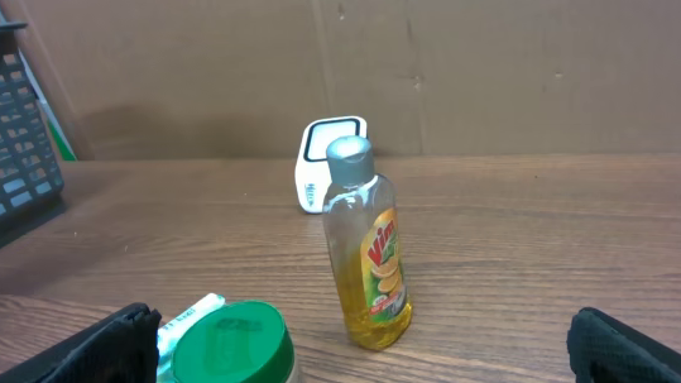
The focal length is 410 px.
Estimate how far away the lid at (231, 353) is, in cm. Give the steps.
True size ≈ 6.8 cm
Edges: (173, 353), (293, 353)
Apparent size = 293 − 173 = 120 px
Distance from the camera = focal length × true size ÷ apparent size = 410 × 6.8 ÷ 120 = 23.2 cm
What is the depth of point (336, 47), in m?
0.620
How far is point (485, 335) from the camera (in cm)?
31.6
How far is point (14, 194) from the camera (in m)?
0.573
